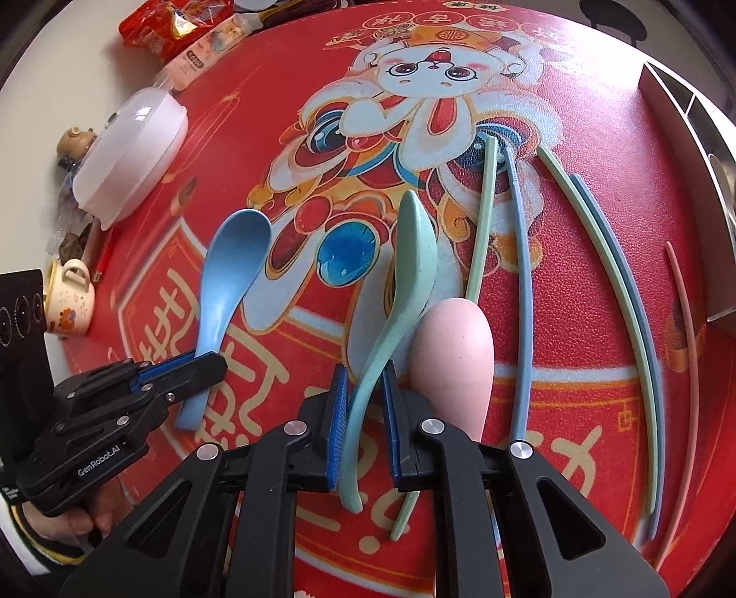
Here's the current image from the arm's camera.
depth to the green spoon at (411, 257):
107 millimetres
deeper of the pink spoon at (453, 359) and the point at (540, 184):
the point at (540, 184)
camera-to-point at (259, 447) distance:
69 millimetres
